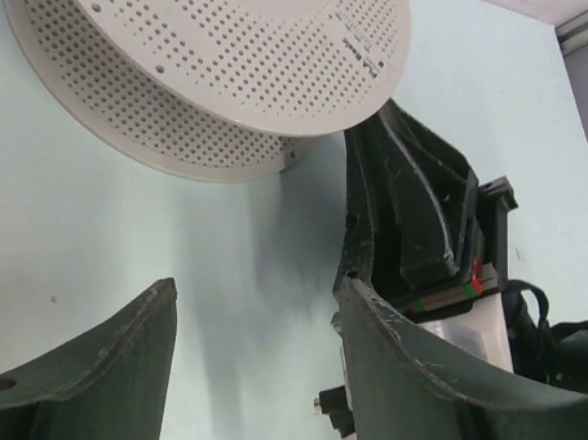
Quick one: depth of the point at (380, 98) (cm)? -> 24.9 centimeters
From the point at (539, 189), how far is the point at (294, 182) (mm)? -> 266 millimeters
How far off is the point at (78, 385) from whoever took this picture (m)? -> 0.075 meters
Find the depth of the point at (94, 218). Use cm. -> 22.4 centimeters
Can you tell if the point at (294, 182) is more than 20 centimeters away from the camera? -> yes
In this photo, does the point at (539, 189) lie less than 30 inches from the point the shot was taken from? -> yes
